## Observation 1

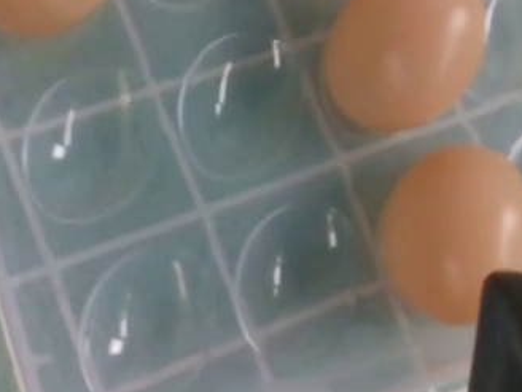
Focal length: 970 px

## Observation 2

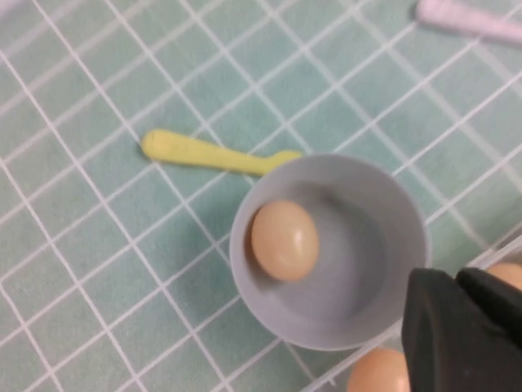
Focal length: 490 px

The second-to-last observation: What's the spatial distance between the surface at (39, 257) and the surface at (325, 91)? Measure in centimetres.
10.4
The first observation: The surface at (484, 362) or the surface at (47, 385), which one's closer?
surface at (484, 362)
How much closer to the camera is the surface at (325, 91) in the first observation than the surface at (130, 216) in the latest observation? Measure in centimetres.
8.9
